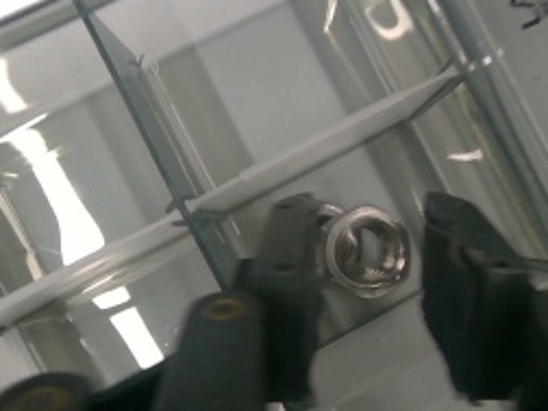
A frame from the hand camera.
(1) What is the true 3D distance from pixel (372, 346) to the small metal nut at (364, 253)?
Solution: Approximately 3.2 centimeters
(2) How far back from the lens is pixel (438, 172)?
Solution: Approximately 13.6 centimeters
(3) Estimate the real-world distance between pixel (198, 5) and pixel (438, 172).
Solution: Approximately 8.5 centimeters
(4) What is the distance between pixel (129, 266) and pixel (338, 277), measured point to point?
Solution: Approximately 5.9 centimeters
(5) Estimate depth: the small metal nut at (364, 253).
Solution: Approximately 12.2 centimeters
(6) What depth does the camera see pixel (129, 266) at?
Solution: Approximately 13.7 centimeters
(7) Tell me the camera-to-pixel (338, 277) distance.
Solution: Approximately 11.9 centimeters
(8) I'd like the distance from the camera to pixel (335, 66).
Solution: Approximately 13.7 centimeters
